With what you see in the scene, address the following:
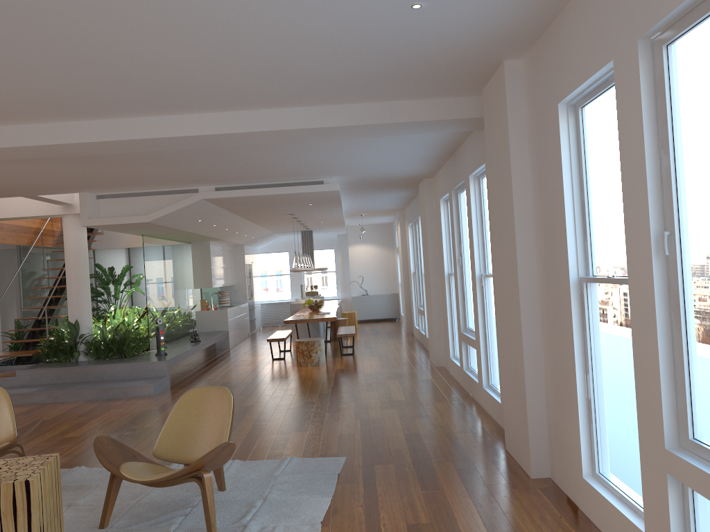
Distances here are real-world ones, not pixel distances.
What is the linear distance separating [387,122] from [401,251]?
881cm

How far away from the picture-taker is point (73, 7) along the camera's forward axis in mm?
2931

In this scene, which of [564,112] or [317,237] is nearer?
[564,112]

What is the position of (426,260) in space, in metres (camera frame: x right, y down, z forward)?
(1.06, -0.09, 9.17)

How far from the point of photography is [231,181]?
789 centimetres

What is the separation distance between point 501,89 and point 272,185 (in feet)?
14.9

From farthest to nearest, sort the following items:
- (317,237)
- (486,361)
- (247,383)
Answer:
(317,237) > (247,383) > (486,361)

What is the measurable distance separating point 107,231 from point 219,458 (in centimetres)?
1107

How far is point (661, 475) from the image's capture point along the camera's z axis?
256 cm

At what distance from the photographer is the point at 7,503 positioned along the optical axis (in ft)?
10.0

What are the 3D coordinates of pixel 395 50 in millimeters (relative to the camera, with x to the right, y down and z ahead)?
(250, -1328, 3793)

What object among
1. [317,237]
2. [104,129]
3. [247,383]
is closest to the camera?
[104,129]

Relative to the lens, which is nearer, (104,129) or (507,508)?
(507,508)

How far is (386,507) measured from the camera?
3762 millimetres

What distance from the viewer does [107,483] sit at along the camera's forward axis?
4.52 m

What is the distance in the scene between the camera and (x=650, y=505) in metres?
2.67

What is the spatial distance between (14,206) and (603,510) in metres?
9.01

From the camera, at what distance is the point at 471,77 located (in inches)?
175

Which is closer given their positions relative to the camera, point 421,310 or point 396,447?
point 396,447

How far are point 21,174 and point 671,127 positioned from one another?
6349mm

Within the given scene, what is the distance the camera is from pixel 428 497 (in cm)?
388

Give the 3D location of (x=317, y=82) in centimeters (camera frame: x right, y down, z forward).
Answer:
(-27, -129, 431)

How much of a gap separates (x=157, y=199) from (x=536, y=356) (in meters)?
5.81
